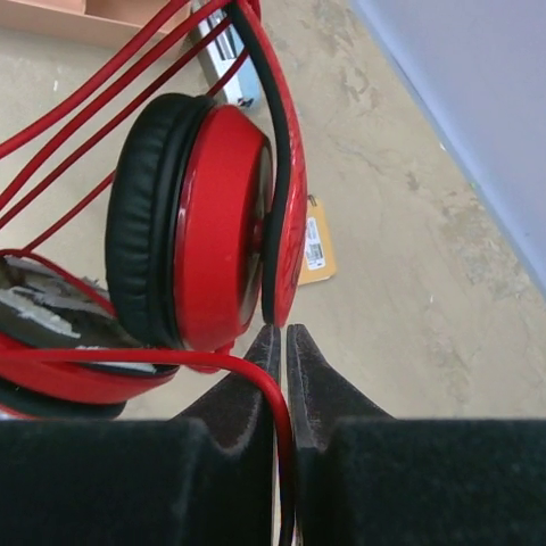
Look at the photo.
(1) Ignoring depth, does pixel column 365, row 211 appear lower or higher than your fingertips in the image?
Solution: Pixel column 365, row 211 is higher in the image.
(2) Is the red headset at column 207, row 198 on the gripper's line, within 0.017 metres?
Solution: No
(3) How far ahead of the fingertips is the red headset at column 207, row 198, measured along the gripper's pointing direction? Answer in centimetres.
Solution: The approach depth from the fingertips to the red headset at column 207, row 198 is about 2.9 centimetres.
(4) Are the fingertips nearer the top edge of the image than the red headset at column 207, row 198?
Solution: No.
